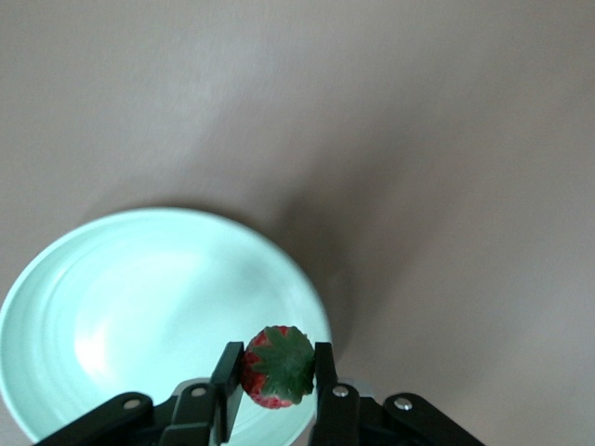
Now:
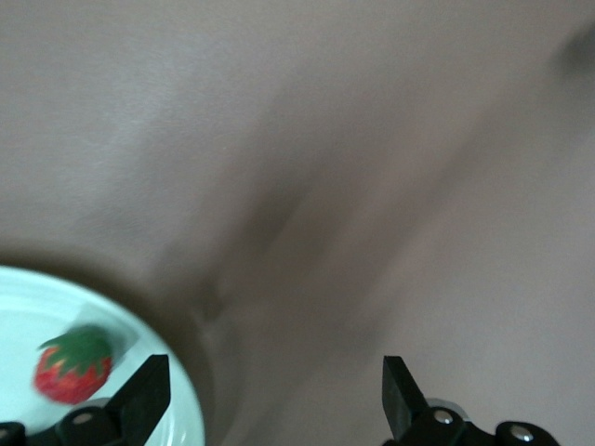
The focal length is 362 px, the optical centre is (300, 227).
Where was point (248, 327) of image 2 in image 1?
[362, 269]
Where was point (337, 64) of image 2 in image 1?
[446, 38]
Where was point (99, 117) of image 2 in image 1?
[251, 96]
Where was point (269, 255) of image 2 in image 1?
[381, 208]
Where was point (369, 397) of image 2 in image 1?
[462, 335]
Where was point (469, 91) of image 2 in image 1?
[572, 54]
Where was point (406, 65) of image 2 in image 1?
[510, 34]
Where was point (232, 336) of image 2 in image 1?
[349, 276]
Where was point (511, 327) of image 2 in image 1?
out of view
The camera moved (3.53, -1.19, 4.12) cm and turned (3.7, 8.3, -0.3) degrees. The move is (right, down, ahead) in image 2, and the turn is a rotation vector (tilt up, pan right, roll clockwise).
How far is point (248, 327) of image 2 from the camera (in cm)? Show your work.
Match in image 1: (362, 269)
Lens distortion: small
Corrected for the turn = (362, 269) rotated by (-3.7, -8.3, 0.3) degrees = (309, 292)
Parallax in x = 309 - 248 = 61 px
Pixels from centre = 309 - 300 = 9 px
Depth = (focal length * move right - pixels from centre * move ahead) / parallax = (362 * 3.53 - 9 * 4.12) / 61 = (1277.86 - 37.08) / 61 = 1240.78 / 61 = 20.3 cm
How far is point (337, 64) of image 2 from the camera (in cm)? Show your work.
Match in image 1: (446, 38)
Lens distortion: small
Corrected for the turn = (446, 38) rotated by (-3.7, -8.3, 0.3) degrees = (386, 75)
Parallax in x = 386 - 337 = 49 px
Pixels from centre = 386 - 300 = 86 px
Depth = (focal length * move right - pixels from centre * move ahead) / parallax = (362 * 3.53 - 86 * 4.12) / 49 = (1277.86 - 354.32) / 49 = 923.54 / 49 = 18.8 cm
